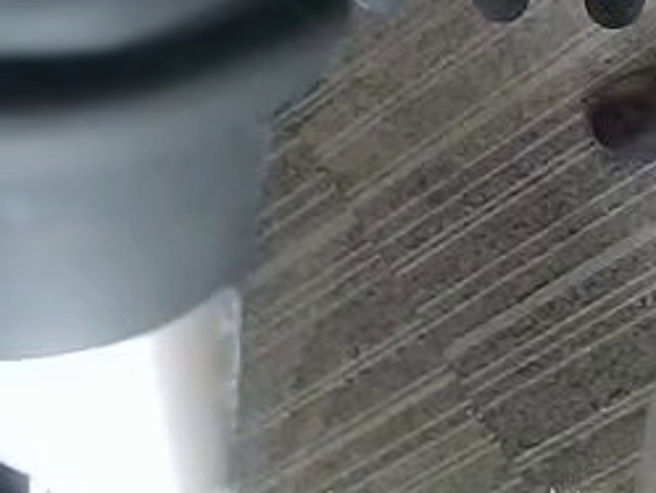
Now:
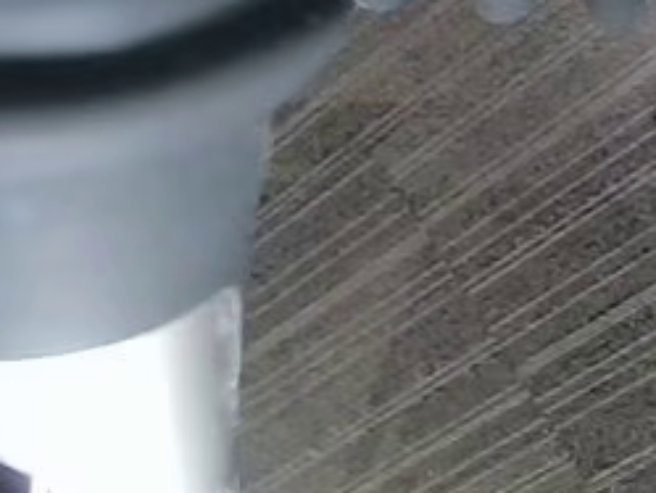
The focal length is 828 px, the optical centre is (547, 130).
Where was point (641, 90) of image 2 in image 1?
[571, 74]
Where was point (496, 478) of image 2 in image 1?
[421, 460]
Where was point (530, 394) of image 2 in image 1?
[457, 375]
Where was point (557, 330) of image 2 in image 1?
[483, 312]
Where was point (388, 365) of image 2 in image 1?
[313, 347]
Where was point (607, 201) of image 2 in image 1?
[535, 183]
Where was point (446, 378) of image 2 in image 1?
[371, 361]
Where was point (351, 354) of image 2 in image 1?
[274, 337]
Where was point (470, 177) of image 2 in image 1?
[398, 158]
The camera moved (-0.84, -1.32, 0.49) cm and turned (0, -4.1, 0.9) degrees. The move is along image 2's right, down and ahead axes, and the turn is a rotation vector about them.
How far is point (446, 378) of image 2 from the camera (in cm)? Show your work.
In image 1: (371, 361)
Lens distortion: small
Corrected for the turn = (371, 361) rotated by (0, 4.1, -0.9) degrees = (436, 360)
Parallax in y = 360 − 378 = -18 px
Pixels from centre = 360 − 130 = 230 px
Depth = (focal length × move down − pixels from centre × move ahead) ÷ parallax = (828 × (-1.32) − 230 × 0.49) ÷ (-18) = (-1092.96 − 112.7) ÷ (-18) = -1205.66 ÷ (-18) = 67.0 cm
